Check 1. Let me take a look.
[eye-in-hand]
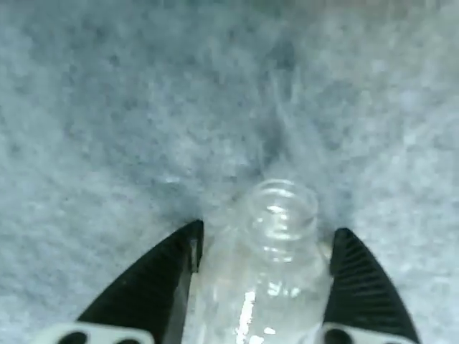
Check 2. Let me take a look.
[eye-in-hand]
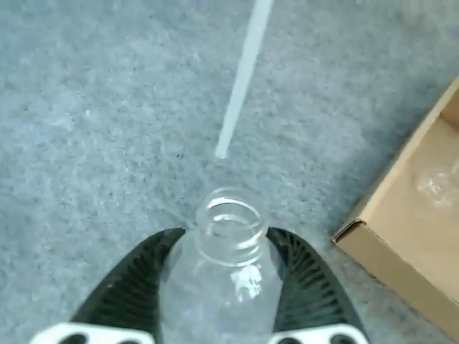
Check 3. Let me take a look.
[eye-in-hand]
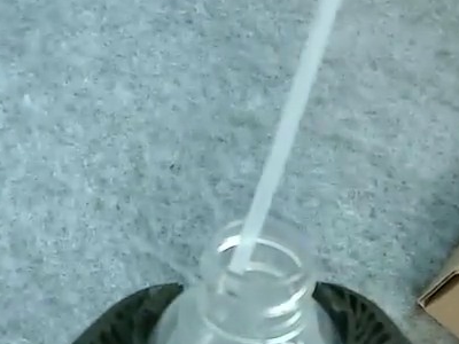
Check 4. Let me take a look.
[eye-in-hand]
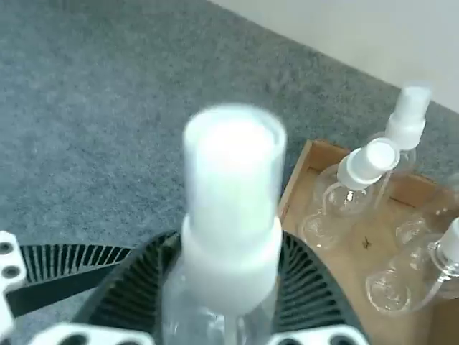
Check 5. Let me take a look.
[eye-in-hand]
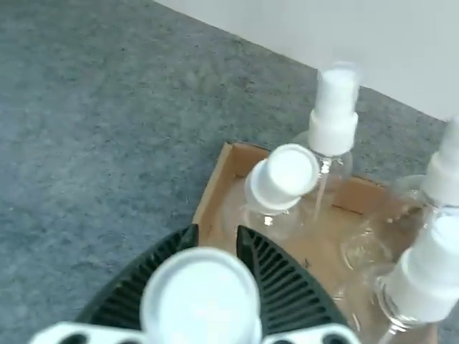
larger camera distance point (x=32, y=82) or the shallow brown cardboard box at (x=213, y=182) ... Point (x=32, y=82).
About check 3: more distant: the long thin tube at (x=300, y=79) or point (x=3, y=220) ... The long thin tube at (x=300, y=79).
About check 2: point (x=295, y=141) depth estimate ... 9in.
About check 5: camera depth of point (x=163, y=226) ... 10in.
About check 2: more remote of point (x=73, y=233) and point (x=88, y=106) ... Point (x=88, y=106).
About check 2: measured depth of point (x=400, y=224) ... 8in.
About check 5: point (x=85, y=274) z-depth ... 9in.
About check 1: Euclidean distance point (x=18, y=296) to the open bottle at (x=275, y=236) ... 5in.
